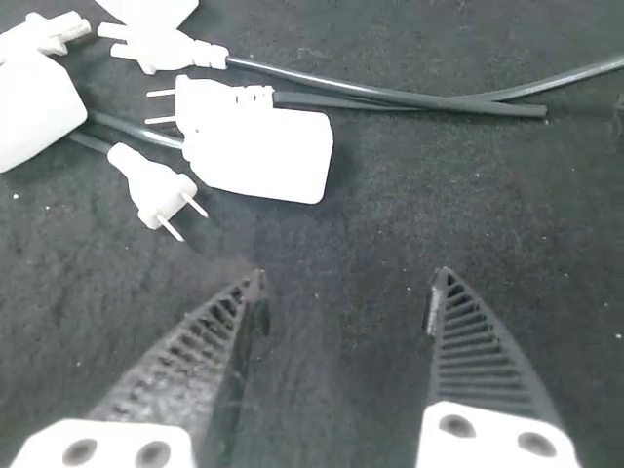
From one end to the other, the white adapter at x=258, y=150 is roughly 0.058m.
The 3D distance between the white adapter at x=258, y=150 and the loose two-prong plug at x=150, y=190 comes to 0.046m.
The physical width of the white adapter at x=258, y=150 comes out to 0.033m.
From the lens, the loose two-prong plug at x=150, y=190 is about 0.173m away.
